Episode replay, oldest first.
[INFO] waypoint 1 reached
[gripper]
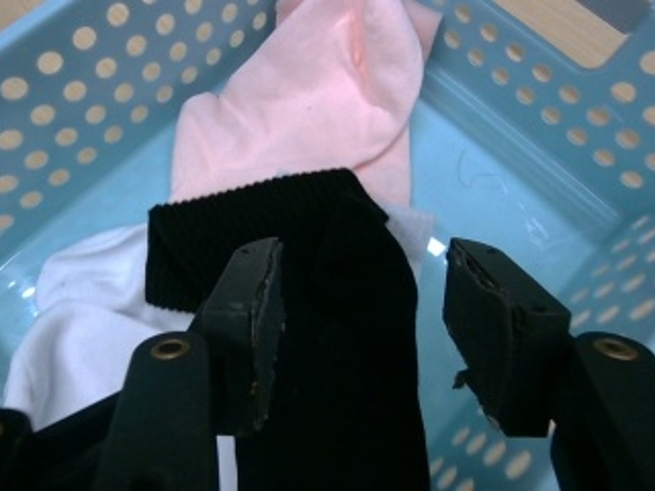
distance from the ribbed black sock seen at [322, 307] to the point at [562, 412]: 3.7 inches
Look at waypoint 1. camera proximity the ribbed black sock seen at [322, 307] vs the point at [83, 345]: the ribbed black sock seen at [322, 307]
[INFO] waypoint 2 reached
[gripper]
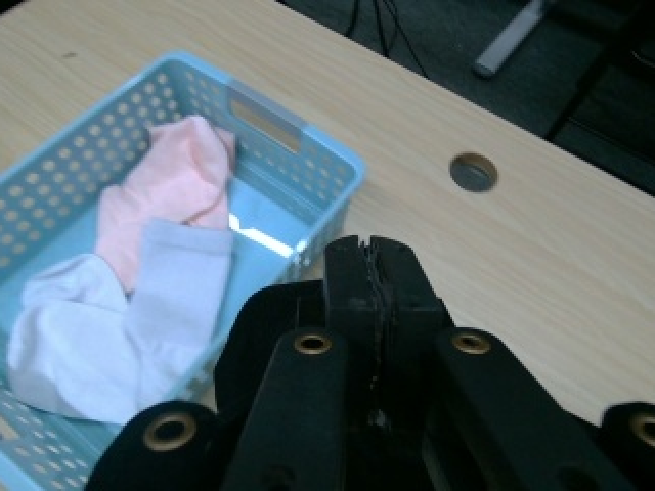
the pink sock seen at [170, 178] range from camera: 16.0 inches
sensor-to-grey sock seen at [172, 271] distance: 14.1 inches
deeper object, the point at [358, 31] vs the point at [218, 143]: the point at [358, 31]
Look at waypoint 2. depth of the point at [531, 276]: 15.5 inches
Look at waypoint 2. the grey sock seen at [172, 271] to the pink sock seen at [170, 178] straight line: 3.8 inches
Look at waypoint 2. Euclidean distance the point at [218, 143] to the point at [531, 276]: 11.9 inches
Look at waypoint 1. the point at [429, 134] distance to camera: 8.8 inches
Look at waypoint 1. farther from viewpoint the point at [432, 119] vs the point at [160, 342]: the point at [432, 119]
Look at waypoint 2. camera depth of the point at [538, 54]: 55.9 inches
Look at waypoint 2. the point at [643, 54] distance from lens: 35.3 inches
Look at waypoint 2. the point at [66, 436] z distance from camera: 12.2 inches
